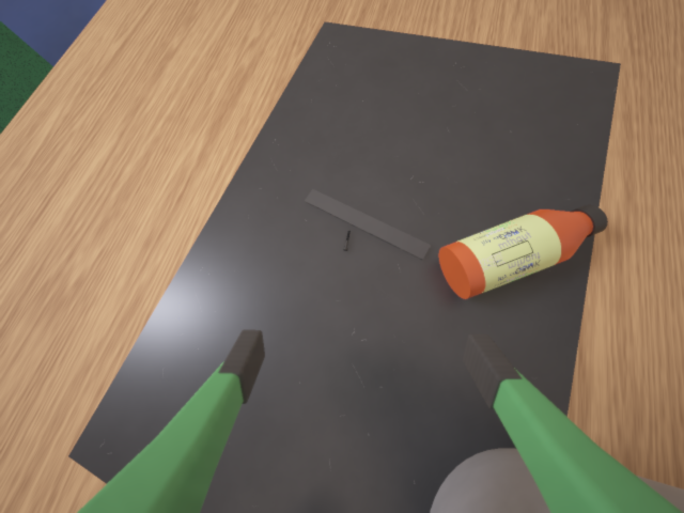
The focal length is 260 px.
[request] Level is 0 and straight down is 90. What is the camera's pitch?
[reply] approximately 70°
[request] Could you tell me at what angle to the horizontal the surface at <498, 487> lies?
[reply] approximately 80°
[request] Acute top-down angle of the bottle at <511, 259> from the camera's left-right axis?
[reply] approximately 20°
